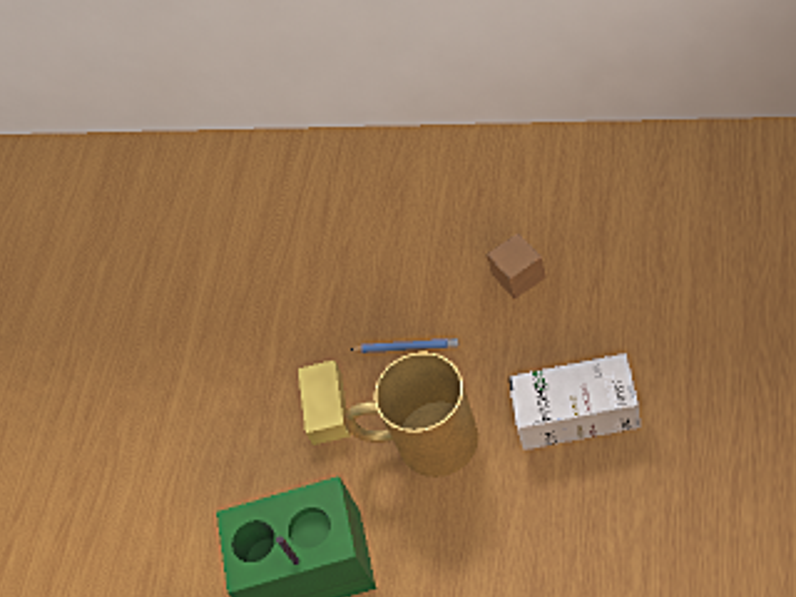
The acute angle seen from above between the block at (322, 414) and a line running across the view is 81°.
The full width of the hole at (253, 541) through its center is 3.5cm.
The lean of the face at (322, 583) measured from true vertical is 0°.
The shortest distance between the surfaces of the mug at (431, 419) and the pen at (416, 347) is 5.5cm.
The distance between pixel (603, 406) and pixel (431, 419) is 15.3cm.
